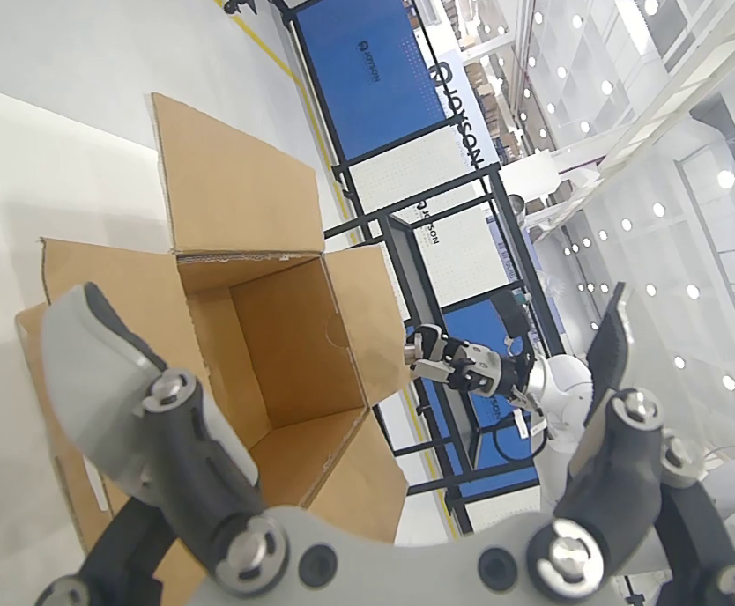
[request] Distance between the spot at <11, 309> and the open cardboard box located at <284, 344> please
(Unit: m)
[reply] About 0.33 meters.
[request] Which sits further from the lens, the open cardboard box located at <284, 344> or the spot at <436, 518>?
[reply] The spot at <436, 518>.
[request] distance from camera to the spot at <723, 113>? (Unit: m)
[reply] About 4.01 meters.
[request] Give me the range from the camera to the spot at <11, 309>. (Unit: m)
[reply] About 0.35 meters.
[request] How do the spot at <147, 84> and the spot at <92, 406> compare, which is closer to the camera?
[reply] The spot at <92, 406>.
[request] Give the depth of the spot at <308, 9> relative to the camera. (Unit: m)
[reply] About 3.33 meters.
